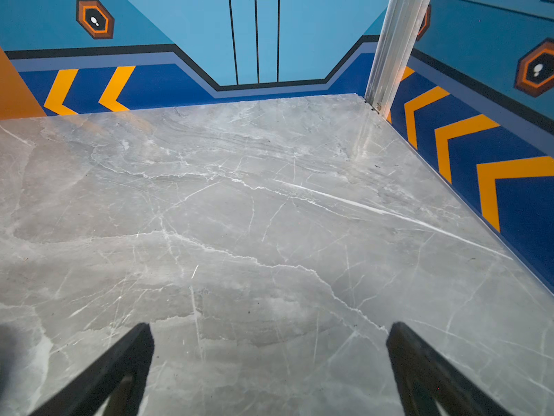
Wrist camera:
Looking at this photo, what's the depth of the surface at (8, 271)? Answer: Roughly 192 millimetres from the viewpoint.
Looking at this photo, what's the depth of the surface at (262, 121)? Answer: Roughly 359 millimetres from the viewpoint.
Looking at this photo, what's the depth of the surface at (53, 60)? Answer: Roughly 334 millimetres from the viewpoint.
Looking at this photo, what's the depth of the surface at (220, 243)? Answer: Roughly 215 millimetres from the viewpoint.
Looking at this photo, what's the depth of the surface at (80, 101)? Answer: Roughly 378 millimetres from the viewpoint.
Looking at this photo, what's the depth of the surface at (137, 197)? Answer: Roughly 250 millimetres from the viewpoint.
